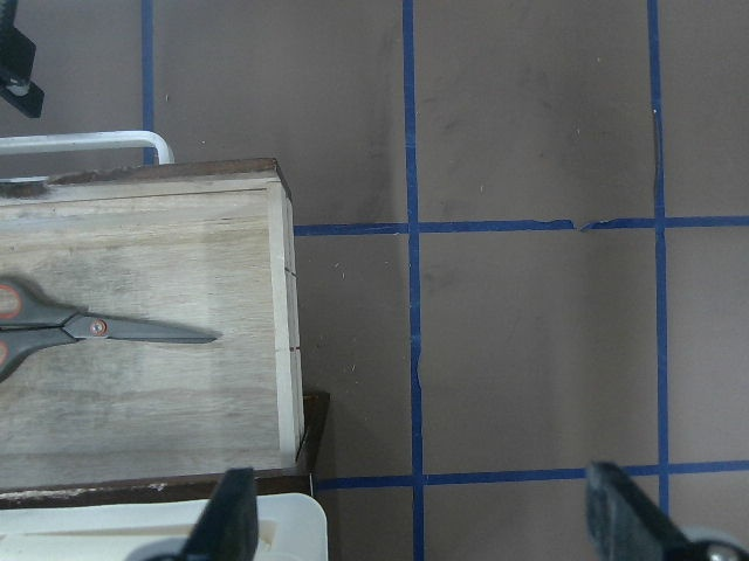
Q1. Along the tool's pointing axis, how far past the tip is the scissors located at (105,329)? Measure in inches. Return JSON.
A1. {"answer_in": 8.4}

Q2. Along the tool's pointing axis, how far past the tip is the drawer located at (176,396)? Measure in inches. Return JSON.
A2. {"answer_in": 8.3}

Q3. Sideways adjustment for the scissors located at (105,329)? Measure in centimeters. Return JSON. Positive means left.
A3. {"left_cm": 20.1}

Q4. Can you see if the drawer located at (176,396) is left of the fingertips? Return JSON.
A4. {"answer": true}

